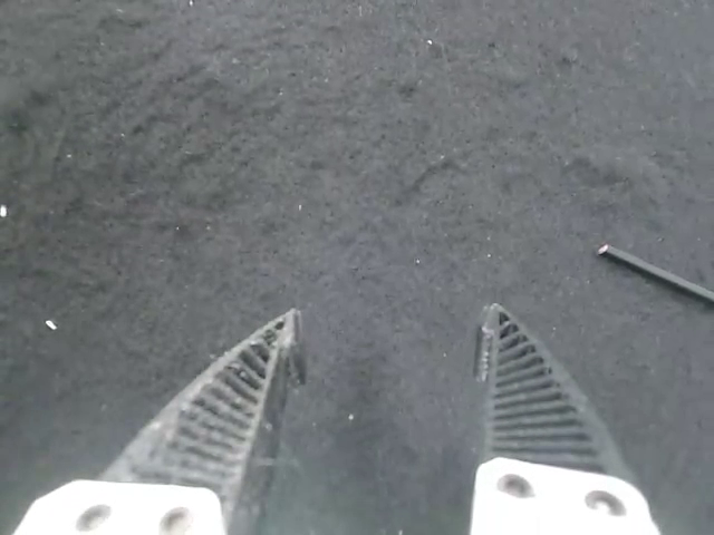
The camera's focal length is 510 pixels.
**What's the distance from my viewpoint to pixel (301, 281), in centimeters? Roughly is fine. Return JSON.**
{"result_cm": 16}

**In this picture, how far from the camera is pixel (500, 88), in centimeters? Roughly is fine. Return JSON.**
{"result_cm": 19}

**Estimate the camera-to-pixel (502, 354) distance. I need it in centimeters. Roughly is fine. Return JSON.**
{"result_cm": 11}

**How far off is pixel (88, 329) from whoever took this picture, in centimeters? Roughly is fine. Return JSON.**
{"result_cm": 14}

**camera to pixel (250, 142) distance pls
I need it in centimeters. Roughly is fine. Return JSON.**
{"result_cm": 17}

